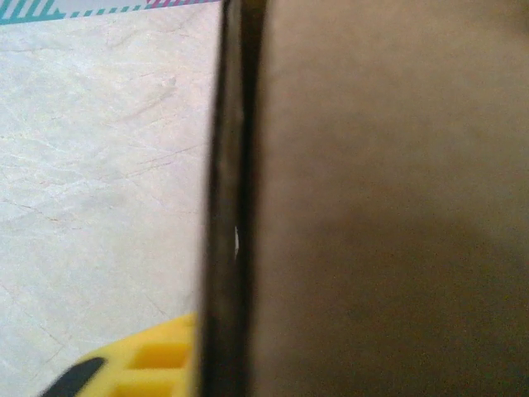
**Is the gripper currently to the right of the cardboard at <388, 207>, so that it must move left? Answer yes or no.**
no

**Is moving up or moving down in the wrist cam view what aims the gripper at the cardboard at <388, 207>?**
That's a move up.

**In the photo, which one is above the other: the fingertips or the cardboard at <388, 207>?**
In the photo, the cardboard at <388, 207> is above the fingertips.

